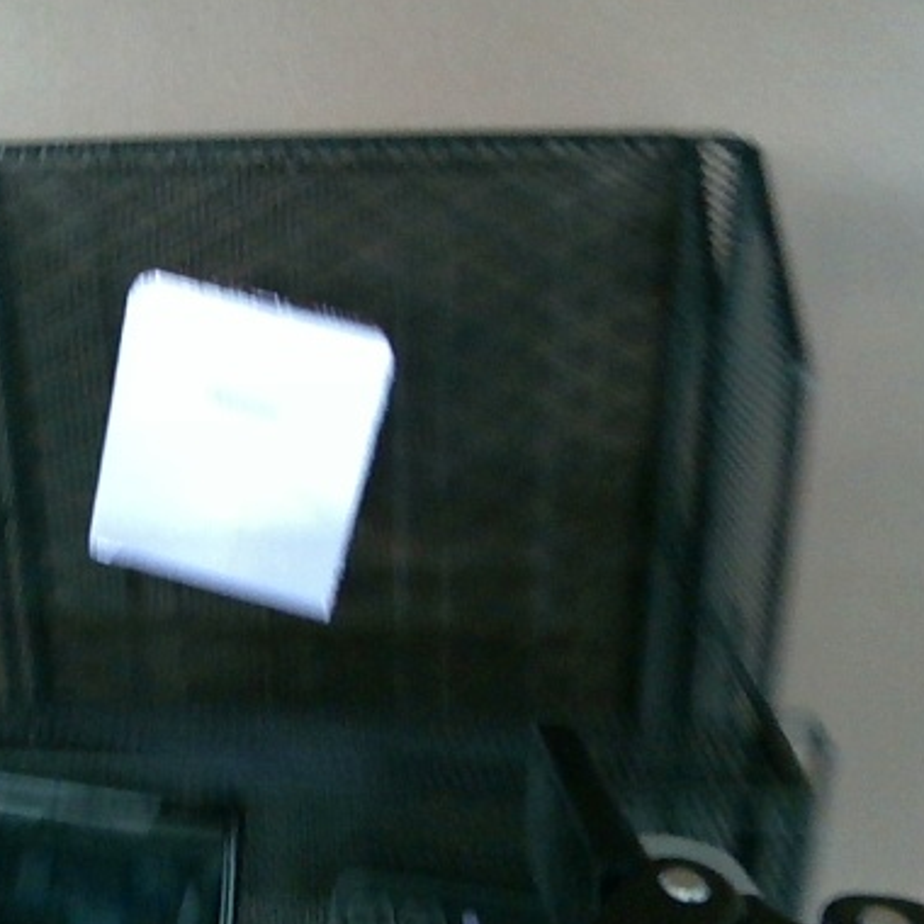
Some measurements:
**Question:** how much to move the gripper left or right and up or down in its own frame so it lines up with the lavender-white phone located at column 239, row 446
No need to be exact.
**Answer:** It's 1 centimeter left and 4 centimeters up.

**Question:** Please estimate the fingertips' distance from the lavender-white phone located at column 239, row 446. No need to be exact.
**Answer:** 11 centimeters away.

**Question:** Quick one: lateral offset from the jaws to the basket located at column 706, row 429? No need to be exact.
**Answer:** I'd say 12 centimeters right.

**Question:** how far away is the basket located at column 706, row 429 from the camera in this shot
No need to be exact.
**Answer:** Roughly 27 centimeters.

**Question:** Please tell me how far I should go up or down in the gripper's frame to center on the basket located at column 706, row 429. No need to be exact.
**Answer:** Just 4 centimeters up.

